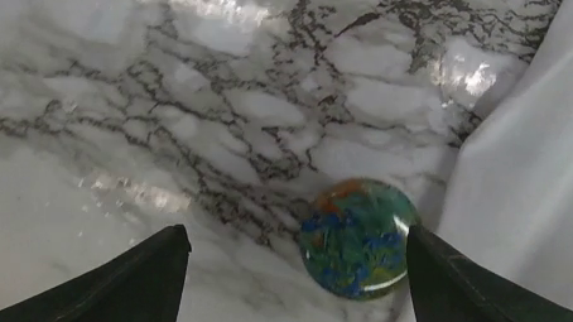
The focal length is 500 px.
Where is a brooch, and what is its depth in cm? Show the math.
Position in the image: (357, 240)
Opposite edges: (342, 297), (370, 179)
Size in the image = √((370 - 342)² + (297 - 179)²) = 121 px
Real size ≈ 4.2 cm
Distance = focal length × real size / size in the image = 500 × 4.2 / 121 = 17.4 cm
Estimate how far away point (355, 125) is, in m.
0.17
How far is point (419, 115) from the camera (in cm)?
16.7
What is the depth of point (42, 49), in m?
0.16
